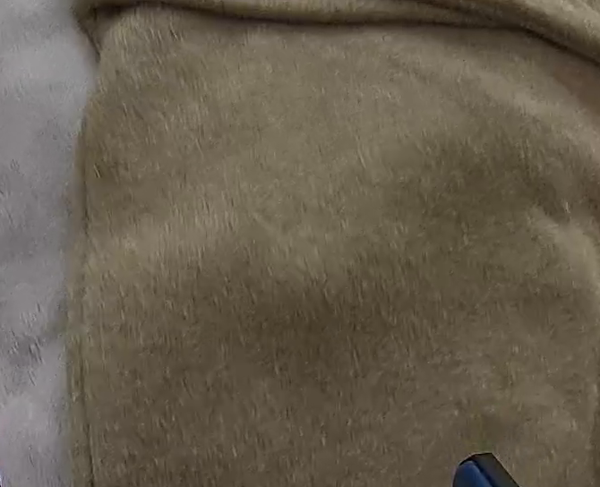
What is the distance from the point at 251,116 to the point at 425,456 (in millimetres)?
137

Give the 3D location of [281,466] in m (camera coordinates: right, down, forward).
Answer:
(-0.005, 0.072, 0.169)

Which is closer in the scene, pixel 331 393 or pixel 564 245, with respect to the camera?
pixel 331 393

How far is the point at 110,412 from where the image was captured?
0.497 feet

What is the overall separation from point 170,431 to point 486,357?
0.390 feet

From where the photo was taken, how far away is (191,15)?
0.672ft

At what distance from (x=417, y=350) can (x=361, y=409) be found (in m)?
0.030

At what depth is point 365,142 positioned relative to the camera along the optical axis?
0.204 metres

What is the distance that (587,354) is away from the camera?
0.211 m

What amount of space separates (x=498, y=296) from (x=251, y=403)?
0.343ft

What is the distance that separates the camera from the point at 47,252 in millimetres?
173

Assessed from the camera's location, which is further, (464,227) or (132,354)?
(464,227)

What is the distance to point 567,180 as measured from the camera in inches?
9.00

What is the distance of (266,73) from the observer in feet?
0.676

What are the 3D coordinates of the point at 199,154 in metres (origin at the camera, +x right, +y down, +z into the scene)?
(-0.034, -0.031, 0.188)

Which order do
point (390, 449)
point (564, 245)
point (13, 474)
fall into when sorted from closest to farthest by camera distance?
point (13, 474) → point (390, 449) → point (564, 245)

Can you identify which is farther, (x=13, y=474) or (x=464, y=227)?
(x=464, y=227)

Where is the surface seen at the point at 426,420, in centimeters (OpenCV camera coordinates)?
(4.7, 6.2, 18.7)

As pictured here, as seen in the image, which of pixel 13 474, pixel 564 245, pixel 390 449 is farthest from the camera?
pixel 564 245

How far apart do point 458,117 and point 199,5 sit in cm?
11.4

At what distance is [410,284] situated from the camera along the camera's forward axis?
0.197 metres

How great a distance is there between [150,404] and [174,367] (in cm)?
1.3

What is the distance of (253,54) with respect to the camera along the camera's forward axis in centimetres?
20.8
